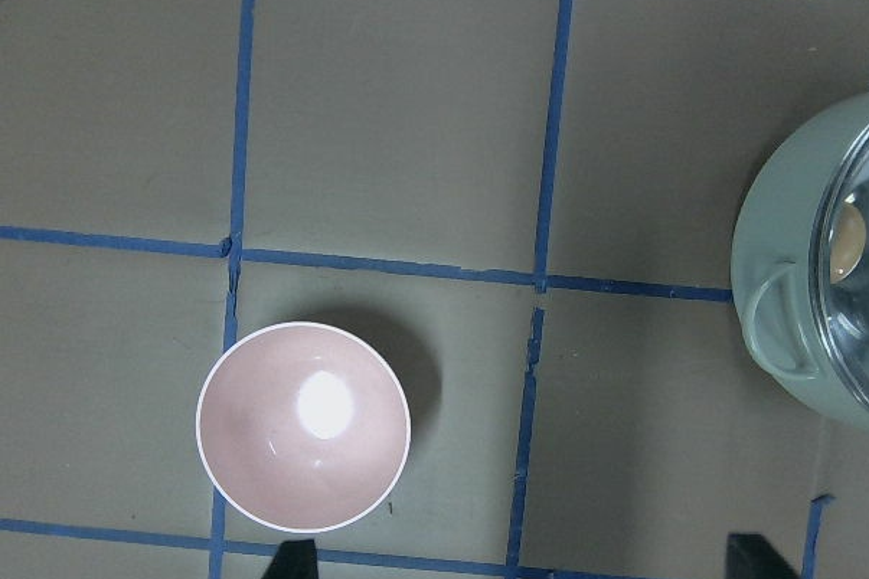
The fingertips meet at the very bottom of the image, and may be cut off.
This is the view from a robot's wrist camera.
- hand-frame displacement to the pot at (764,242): Right 0.183 m, then up 0.073 m, then forward 0.292 m.
